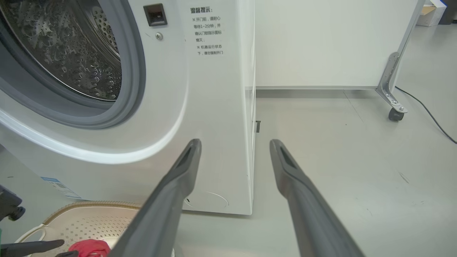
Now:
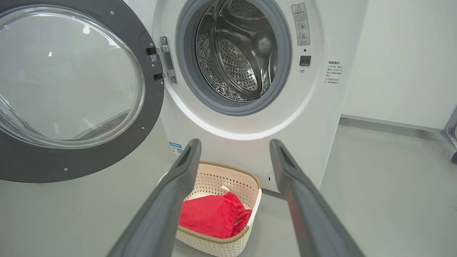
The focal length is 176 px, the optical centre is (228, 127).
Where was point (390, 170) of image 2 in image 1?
[331, 142]
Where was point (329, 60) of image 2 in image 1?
[189, 6]
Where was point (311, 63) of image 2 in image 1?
[169, 18]
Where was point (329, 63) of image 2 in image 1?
[192, 12]
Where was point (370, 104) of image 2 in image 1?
[302, 70]
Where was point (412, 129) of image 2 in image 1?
[347, 89]
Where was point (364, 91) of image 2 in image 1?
[295, 56]
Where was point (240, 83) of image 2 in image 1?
hidden
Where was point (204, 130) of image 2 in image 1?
[69, 157]
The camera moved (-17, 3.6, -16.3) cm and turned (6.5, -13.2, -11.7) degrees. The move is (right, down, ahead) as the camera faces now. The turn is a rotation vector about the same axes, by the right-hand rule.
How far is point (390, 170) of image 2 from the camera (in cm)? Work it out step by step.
Match in image 1: (331, 142)
Lens distortion: too large to triangulate
Estimated depth ≈ 67.1 cm
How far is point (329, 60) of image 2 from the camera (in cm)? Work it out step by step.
Match in image 1: (189, 6)
Lens distortion: small
With the camera's turn undone = (189, 6) rotated by (-6.5, 13.2, 11.7) degrees = (252, 33)
Disparity in x = 252 − 329 = -77 px
Pixels from centre = 252 − 228 = 24 px
Depth = (focal length × move right − pixels from centre × move ahead) ÷ disparity = (176 × (-17) − 24 × (-16.3)) ÷ (-77) = (-2992 − (-391.2)) ÷ (-77) = -2600.8 ÷ (-77) = 33.8 cm
